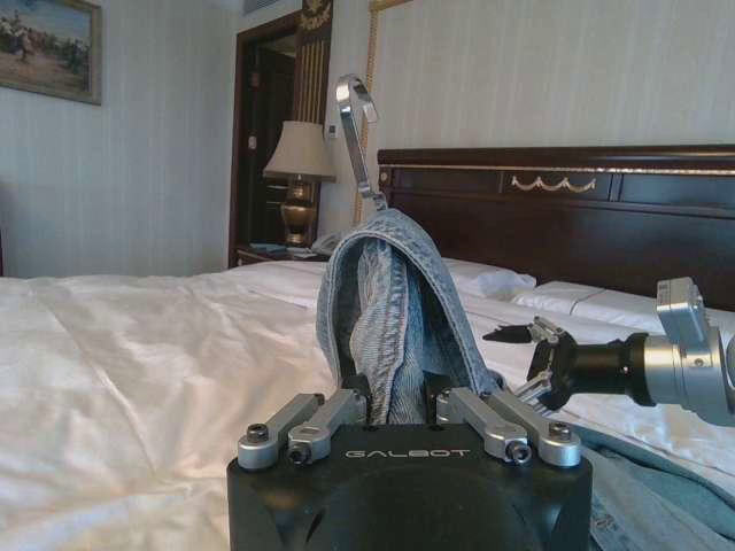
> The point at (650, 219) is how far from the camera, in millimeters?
Somewhere near 1610 millimeters.
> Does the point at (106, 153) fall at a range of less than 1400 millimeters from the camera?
No
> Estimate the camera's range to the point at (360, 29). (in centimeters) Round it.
Depth: 256 centimeters.
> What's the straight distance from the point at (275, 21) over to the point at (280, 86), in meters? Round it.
It's about 0.51 meters.
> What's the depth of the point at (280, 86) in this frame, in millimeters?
Approximately 3590 millimeters.
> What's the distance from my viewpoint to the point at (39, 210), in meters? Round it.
2.85 meters.
